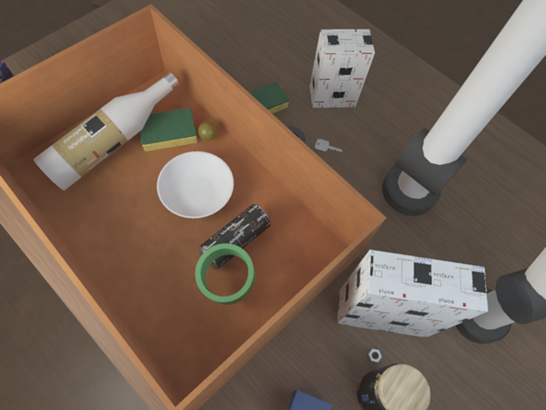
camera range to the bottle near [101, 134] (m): 0.79
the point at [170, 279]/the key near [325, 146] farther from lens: key near [325, 146]
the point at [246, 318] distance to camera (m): 0.74
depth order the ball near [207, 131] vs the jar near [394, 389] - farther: ball
